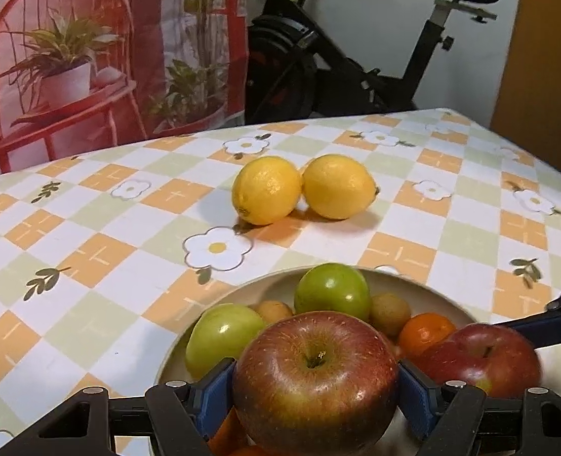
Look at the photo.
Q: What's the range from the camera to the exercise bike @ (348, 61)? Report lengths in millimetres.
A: around 1148 mm
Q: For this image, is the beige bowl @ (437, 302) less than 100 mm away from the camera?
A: no
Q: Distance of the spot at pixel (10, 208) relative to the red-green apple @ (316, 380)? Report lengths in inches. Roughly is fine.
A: around 17 in
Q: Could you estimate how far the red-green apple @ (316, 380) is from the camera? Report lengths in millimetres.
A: around 114 mm
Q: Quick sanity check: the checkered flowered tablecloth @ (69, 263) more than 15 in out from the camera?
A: no
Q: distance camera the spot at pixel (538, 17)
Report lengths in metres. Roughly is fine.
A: around 0.62 m
